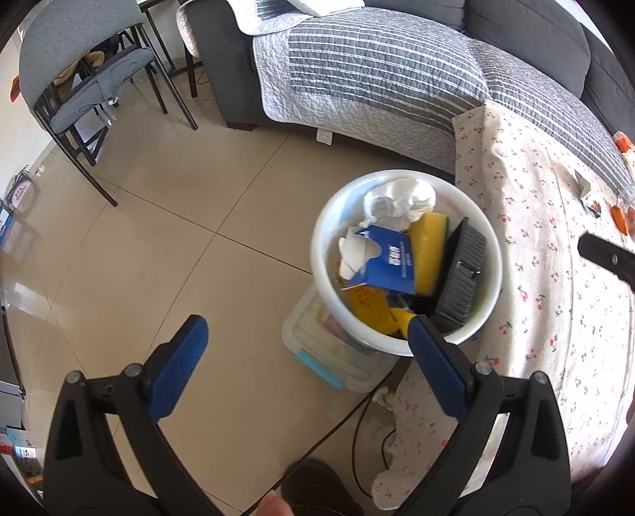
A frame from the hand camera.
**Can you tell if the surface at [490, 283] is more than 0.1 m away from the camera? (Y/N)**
Y

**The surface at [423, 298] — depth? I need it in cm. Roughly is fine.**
approx. 20 cm

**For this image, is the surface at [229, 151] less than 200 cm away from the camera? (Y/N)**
Y

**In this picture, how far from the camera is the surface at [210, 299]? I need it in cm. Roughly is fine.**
approx. 51 cm

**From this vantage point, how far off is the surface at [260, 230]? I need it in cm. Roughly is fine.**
approx. 58 cm

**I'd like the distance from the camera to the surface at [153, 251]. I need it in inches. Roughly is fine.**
approx. 23 in

